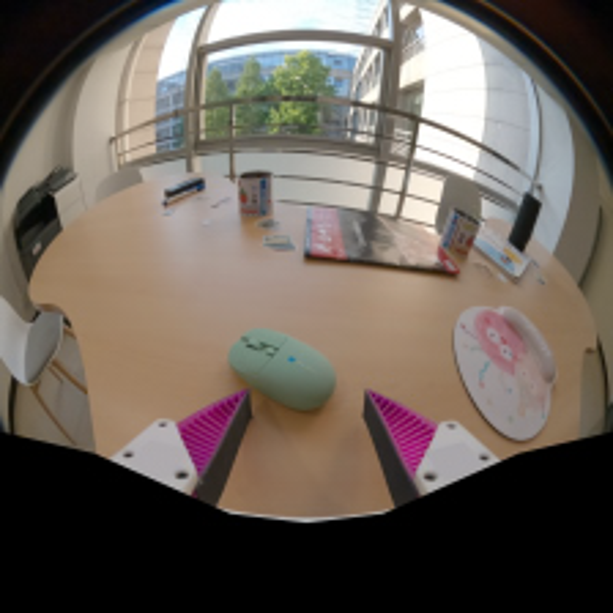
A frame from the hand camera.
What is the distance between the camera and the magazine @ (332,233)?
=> 16.2 in
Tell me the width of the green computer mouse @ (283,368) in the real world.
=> 2.2 in
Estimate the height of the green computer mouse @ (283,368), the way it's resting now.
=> 1.3 in
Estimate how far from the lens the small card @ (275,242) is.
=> 15.4 in
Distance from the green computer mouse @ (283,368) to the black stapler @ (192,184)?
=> 25.8 in
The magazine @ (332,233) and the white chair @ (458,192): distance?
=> 48.8 in
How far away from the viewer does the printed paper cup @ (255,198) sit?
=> 17.2 in
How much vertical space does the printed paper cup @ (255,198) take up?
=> 3.2 in
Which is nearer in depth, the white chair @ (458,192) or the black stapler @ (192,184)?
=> the black stapler
